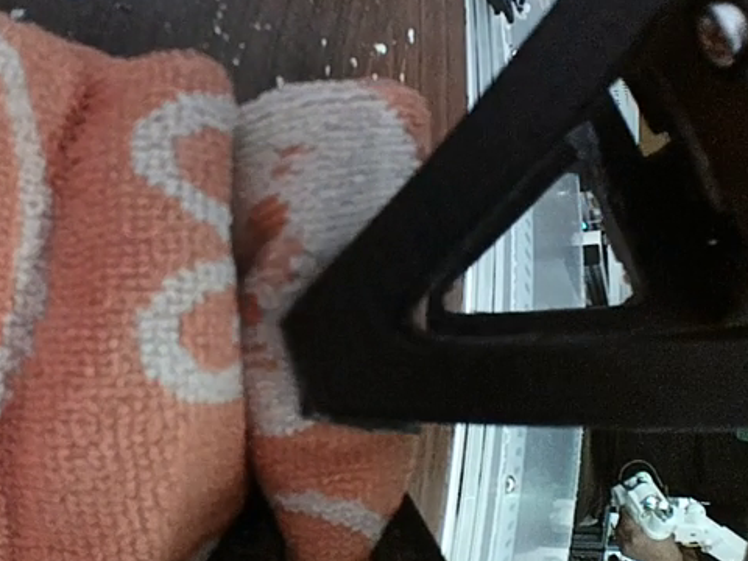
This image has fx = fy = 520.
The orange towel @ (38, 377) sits 2.6 in from the gripper's fingertips.
